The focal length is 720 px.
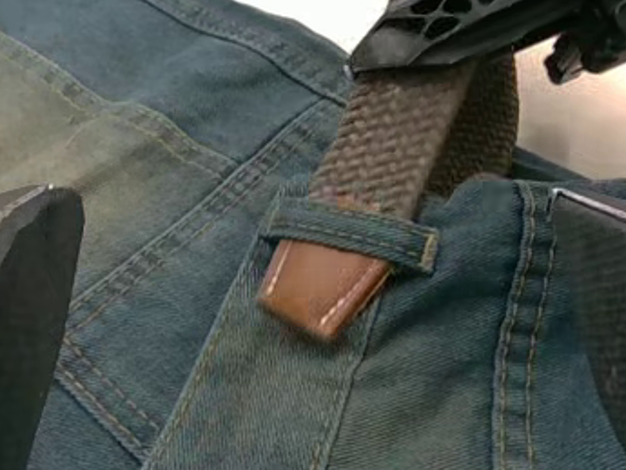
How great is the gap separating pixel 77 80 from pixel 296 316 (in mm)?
154

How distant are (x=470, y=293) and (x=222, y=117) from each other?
123mm

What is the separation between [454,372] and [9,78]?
8.52 inches

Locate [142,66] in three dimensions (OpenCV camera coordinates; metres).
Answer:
(-0.074, -0.073, 0.300)

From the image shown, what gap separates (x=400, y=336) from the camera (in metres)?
0.213

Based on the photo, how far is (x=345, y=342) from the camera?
0.213m

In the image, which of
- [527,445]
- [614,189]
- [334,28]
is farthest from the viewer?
[334,28]

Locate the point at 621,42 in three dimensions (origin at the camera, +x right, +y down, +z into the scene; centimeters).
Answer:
(9.6, -6.0, 22.2)

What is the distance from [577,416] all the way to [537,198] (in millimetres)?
67

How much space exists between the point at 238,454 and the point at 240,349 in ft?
0.104

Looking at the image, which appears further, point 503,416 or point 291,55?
point 291,55

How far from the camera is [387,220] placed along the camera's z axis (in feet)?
0.720

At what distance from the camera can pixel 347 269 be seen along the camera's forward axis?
216mm

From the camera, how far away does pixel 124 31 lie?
1.041 feet

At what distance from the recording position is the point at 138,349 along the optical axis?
21.2cm

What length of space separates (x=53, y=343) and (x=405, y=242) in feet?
0.464

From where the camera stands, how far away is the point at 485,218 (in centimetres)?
22.8

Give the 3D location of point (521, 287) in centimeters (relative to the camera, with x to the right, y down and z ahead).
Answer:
(6.3, 1.6, 22.2)

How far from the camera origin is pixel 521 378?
0.211 metres

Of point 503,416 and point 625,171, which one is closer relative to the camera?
point 503,416

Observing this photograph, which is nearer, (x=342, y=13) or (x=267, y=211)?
(x=267, y=211)

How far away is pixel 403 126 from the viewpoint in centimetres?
23.1

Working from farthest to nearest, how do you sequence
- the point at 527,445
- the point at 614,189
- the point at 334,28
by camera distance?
1. the point at 334,28
2. the point at 614,189
3. the point at 527,445
